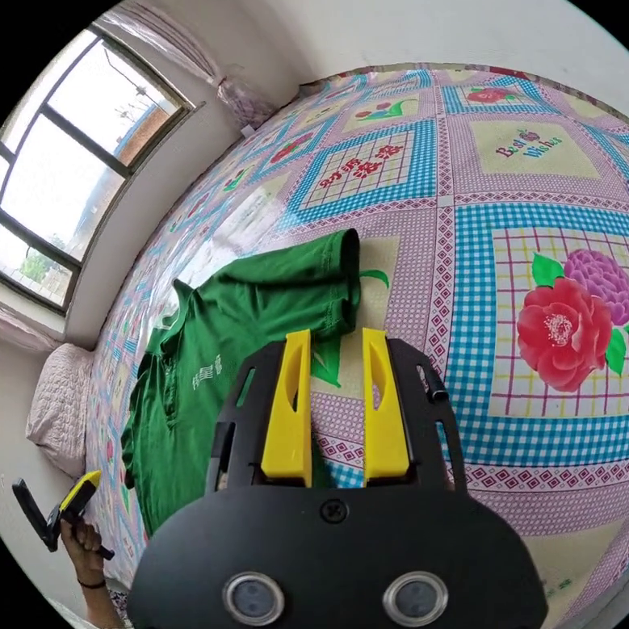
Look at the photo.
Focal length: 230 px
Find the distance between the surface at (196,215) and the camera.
roughly 0.947 metres
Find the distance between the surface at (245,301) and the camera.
roughly 0.368 metres
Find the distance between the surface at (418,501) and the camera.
roughly 0.039 metres
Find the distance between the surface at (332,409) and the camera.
roughly 0.223 metres
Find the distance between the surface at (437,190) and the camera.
roughly 0.264 metres
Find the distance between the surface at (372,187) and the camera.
roughly 0.336 metres
